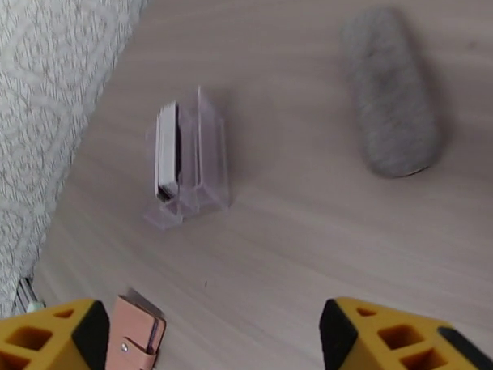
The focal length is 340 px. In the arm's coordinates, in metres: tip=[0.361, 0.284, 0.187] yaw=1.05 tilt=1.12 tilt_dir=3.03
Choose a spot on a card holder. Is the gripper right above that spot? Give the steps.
Card holder: pixel (137, 332)
Going straight down, the gripper lands at: (377, 305)
Gap right in the image ≈ -0.254 m
Gap up in the image ≈ -0.019 m
Image right, in the arm's axes = (cos(yaw), sin(yaw)) = (cos(1.05), sin(1.05)) = (0.498, 0.867)
Image up, in the arm's axes = (-sin(yaw), cos(yaw)) = (-0.867, 0.498)
Move = gap right × image right + gap up × image up = -0.254 × (0.498, 0.867) + (-0.019) × (-0.867, 0.498) = (-0.110, -0.230) m
Target = tip + move = (0.361, 0.284) + (-0.110, -0.230) = (0.251, 0.054) m
Distance to move = √((-0.110)² + (-0.230)²) = 0.255 m
Lined up (within 0.02 m)? 0.255 ≥ 0.02, so no
